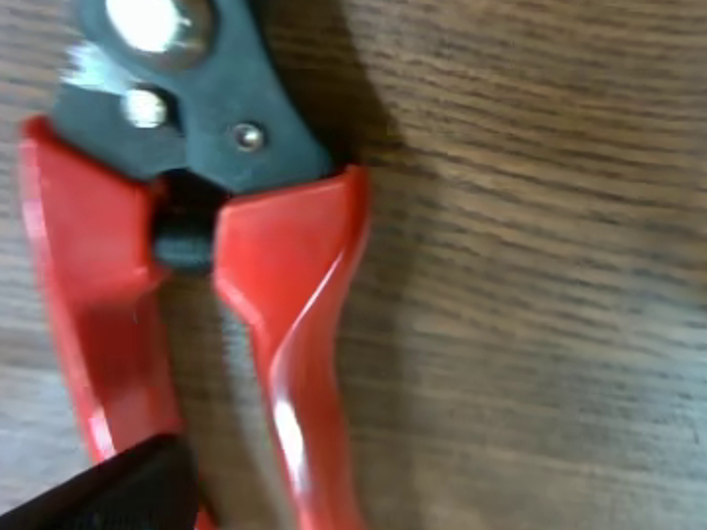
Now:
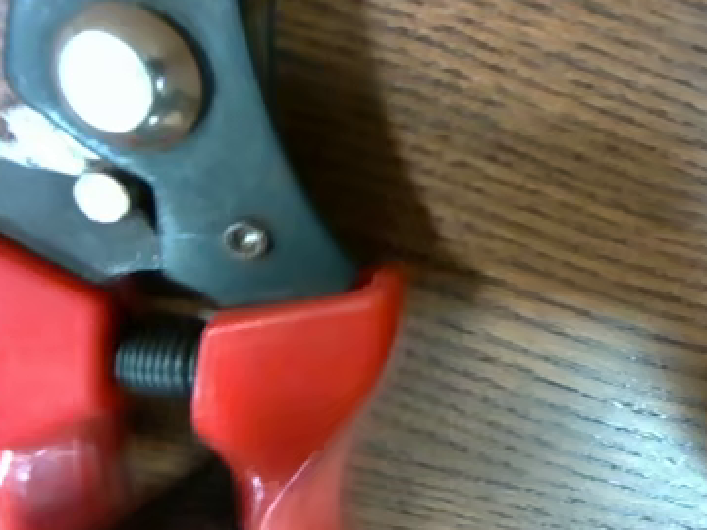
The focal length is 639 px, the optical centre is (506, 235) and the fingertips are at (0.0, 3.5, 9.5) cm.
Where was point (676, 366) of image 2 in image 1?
[621, 219]
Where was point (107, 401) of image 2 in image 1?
[150, 272]
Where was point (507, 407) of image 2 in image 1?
[485, 274]
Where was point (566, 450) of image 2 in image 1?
[543, 309]
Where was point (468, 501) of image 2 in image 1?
[468, 367]
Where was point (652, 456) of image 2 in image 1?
[618, 307]
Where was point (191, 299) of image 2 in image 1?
[210, 199]
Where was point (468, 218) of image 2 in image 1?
[427, 107]
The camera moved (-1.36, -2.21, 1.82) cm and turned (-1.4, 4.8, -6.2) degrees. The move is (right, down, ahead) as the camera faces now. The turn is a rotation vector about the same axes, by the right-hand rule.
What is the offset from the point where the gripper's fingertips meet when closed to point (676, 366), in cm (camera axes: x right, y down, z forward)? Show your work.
Same point in image 1: (621, 219)
Lens distortion: small
Corrected for the turn = (621, 219) rotated by (1.4, -4.8, 6.2) degrees = (568, 213)
Parallax in y = 213 - 366 = -153 px
Pixels from centre = 213 - 235 = -22 px
Depth = (focal length * move down - pixels from centre * move ahead) / parallax = (639 * (-2.21) - (-22) * 1.82) / (-153) = (-1412.19 - (-40.04)) / (-153) = -1372.15 / (-153) = 9.0 cm
Right of the camera = (x - centre x) * depth / focal length = (676 - 506) * 9.0 / 639 = 2.4 cm
Down from the camera = (y - centre y) * depth / focal length = (366 - 235) * 9.0 / 639 = 1.8 cm
From the fingertips = (right, down, depth) - fingertips = (2.4, 1.8, 9.0) - (0.0, 3.5, 9.5) = (2.4, -1.7, -0.5) cm
Between the fingers? maybe
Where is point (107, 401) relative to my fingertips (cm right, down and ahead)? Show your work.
Same point in image 1: (150, 272)
Lens distortion: small
Corrected for the turn = (150, 272) rotated by (1.4, -4.8, 6.2) degrees = (75, 214)
Parallax in y = 214 - 401 = -187 px
Pixels from centre = 214 - 235 = -21 px
Depth = (focal length * move down - pixels from centre * move ahead) / parallax = (639 * (-2.21) - (-21) * 1.82) / (-187) = (-1412.19 - (-38.22)) / (-187) = -1373.97 / (-187) = 7.3 cm
Right of the camera = (x - centre x) * depth / focal length = (107 - 506) * 7.3 / 639 = -4.6 cm
Down from the camera = (y - centre y) * depth / focal length = (401 - 235) * 7.3 / 639 = 1.9 cm
From the fingertips = (right, down, depth) - fingertips = (-4.6, 1.9, 7.3) - (0.0, 3.5, 9.5) = (-4.6, -1.6, -2.2) cm
Between the fingers? no
